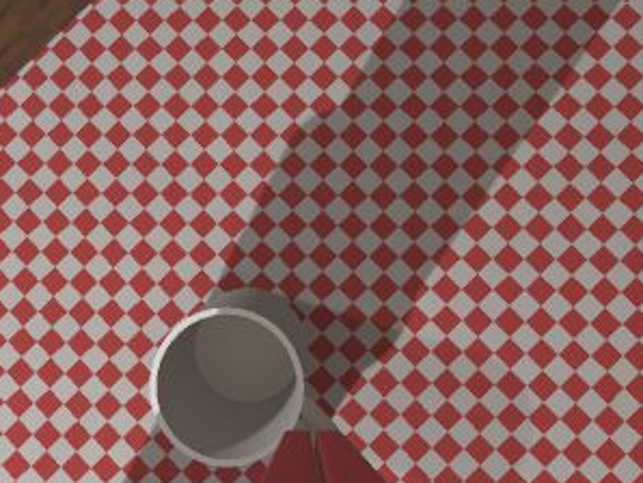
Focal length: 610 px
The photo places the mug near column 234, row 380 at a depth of 37 cm.
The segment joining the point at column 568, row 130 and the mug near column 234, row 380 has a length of 25 cm.
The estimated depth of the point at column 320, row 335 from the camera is 38 cm.
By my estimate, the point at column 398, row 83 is 37 cm from the camera.
